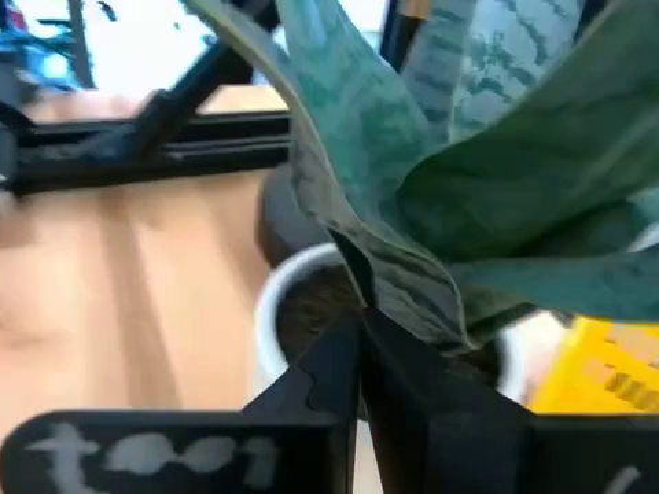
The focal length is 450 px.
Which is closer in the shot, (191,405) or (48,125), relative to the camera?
(191,405)

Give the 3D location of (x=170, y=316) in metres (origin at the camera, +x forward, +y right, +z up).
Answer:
(0.240, -0.087, -0.038)

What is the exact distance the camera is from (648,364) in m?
0.216

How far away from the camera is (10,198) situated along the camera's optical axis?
298mm

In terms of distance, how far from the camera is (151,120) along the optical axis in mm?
310

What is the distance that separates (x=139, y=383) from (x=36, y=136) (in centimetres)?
22.8

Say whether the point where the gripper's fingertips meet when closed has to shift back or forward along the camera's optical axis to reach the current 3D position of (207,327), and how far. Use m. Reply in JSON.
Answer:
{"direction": "forward", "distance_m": 0.128}

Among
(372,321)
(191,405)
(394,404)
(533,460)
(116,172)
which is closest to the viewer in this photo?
(533,460)

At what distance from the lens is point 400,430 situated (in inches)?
2.86

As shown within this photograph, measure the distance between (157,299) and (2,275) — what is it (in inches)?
3.53

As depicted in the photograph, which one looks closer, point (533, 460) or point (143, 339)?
point (533, 460)

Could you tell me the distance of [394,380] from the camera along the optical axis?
7.4 centimetres

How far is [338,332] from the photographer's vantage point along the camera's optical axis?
0.293 feet

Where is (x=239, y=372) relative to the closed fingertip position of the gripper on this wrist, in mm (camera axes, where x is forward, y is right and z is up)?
(109, -53, -42)

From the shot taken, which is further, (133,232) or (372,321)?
(133,232)

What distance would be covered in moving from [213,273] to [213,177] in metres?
0.116

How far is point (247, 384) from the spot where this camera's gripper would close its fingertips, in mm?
123

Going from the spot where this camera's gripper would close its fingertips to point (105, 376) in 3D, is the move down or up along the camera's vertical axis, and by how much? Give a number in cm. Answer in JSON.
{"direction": "down", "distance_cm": 4.1}

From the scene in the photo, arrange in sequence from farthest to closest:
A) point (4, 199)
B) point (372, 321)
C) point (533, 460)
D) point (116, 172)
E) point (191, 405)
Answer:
point (116, 172) → point (4, 199) → point (191, 405) → point (372, 321) → point (533, 460)

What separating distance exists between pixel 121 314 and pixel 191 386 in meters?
0.062

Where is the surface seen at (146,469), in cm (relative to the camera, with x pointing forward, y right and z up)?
(3.5, -1.5, -1.8)

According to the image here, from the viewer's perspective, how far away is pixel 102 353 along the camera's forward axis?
0.216 m

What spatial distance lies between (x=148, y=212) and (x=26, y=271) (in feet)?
0.282

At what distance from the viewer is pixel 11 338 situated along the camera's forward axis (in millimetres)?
215

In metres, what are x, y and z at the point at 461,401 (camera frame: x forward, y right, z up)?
(0.063, 0.019, -0.022)

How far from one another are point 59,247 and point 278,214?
0.136 metres

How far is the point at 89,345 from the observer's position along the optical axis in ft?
0.717
